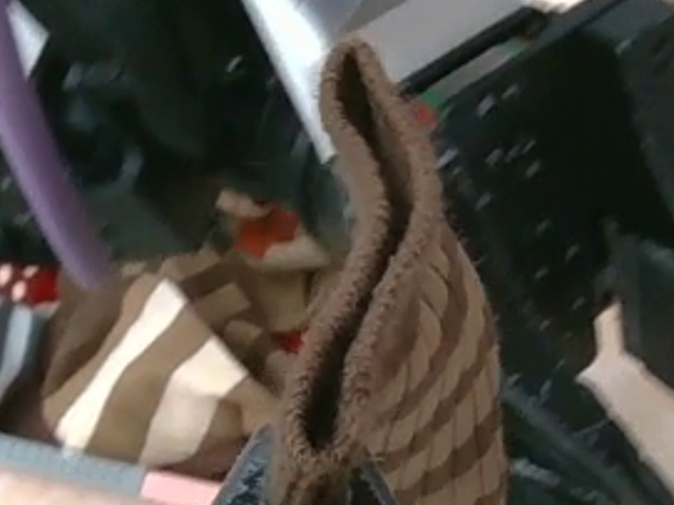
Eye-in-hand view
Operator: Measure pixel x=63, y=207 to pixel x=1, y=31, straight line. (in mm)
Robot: Around 54 millimetres.
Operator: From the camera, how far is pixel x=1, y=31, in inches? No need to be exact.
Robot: Around 11 inches.
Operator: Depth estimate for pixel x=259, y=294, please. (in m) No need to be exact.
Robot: Around 0.51 metres.
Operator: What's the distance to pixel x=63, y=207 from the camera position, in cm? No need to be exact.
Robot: Around 30 centimetres.
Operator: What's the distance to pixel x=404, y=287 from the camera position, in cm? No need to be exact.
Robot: Around 12 centimetres.
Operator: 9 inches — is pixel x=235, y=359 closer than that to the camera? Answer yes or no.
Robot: No.
